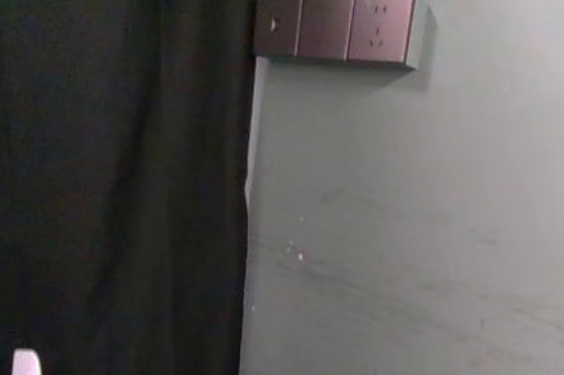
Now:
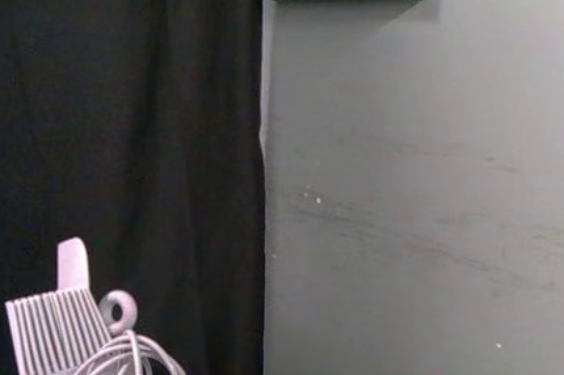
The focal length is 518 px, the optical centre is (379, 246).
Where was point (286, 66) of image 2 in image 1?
[276, 122]
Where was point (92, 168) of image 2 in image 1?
[72, 216]
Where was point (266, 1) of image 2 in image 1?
[260, 59]
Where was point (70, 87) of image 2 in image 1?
[56, 136]
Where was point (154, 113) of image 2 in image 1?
[140, 163]
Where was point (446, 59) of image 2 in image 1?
[433, 130]
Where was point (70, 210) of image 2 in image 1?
[46, 257]
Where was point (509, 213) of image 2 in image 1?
[489, 284]
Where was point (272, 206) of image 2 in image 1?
[253, 258]
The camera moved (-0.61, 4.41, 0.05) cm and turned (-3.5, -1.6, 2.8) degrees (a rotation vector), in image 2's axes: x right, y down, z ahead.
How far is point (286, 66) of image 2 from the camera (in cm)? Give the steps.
Match in image 1: (276, 122)
Lens distortion: small
Without the rotation = (276, 122) rotated by (3.5, 1.6, -2.8) degrees = (283, 94)
Shift in y = 94 - 66 = 28 px
Pixels from centre = 94 - 246 = -152 px
Depth = (focal length * move down - pixels from centre * move ahead) / shift = (518 * 4.41 - (-152) * 0.05) / 28 = (2284.38 - (-7.6)) / 28 = 2291.98 / 28 = 81.9 cm
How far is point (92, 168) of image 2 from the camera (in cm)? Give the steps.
Match in image 1: (72, 216)
Lens distortion: small
Without the rotation = (72, 216) rotated by (3.5, 1.6, -2.8) degrees = (88, 199)
Shift in y = 199 - 168 = 31 px
Pixels from centre = 199 - 246 = -47 px
Depth = (focal length * move down - pixels from centre * move ahead) / shift = (518 * 4.41 - (-47) * 0.05) / 31 = (2284.38 - (-2.35)) / 31 = 2286.73 / 31 = 73.8 cm
